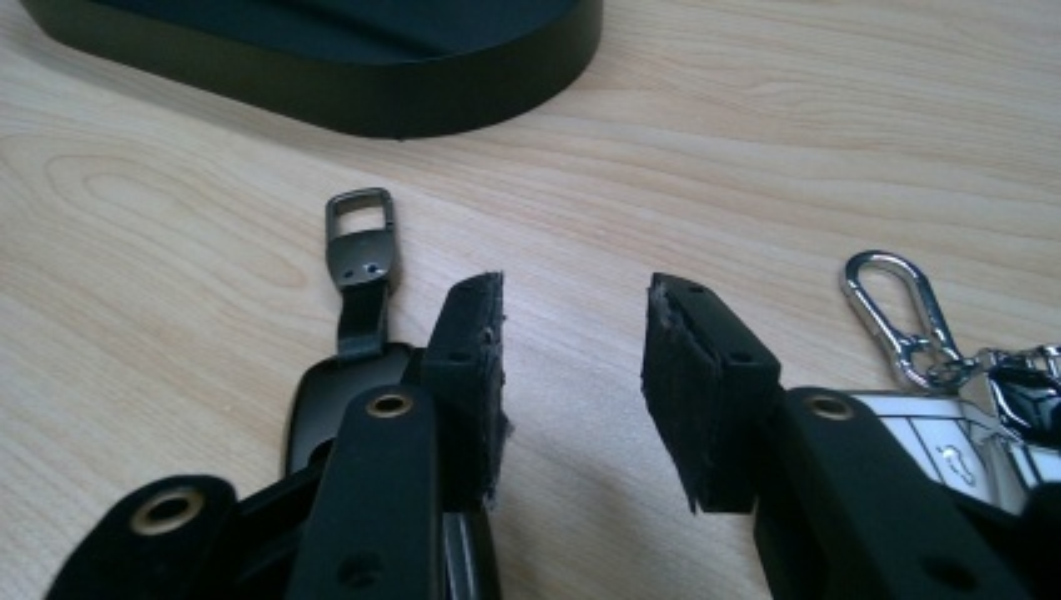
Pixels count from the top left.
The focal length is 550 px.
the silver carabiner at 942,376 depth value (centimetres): 13
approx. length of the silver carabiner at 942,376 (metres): 0.05
